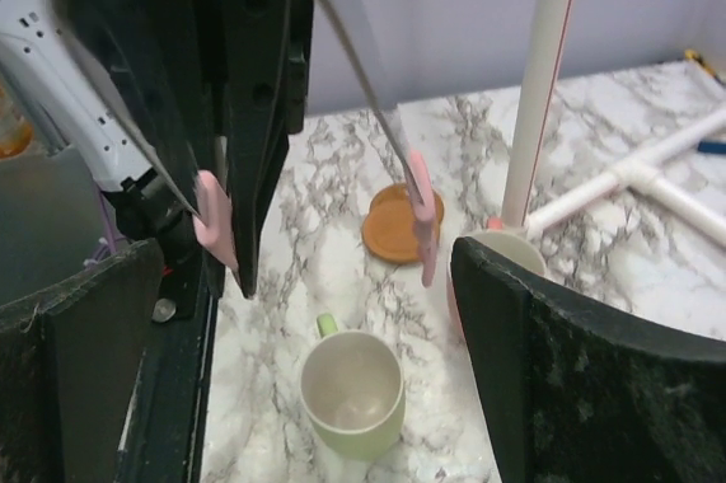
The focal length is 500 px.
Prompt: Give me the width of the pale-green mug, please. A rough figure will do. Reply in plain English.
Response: The physical width of the pale-green mug comes out to 8 cm.

